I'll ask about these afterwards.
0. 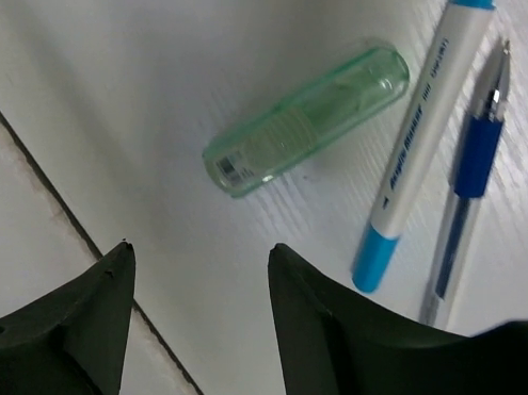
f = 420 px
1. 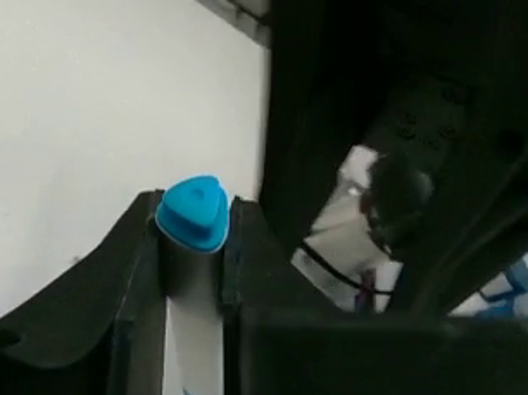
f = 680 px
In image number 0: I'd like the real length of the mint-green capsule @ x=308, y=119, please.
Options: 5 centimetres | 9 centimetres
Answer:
9 centimetres
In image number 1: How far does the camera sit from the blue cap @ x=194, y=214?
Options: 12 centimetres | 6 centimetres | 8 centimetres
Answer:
12 centimetres
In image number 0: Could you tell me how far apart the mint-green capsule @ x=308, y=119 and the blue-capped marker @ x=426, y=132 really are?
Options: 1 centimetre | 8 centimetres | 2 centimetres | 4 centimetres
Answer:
4 centimetres
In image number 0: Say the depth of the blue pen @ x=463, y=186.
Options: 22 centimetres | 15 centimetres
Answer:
15 centimetres
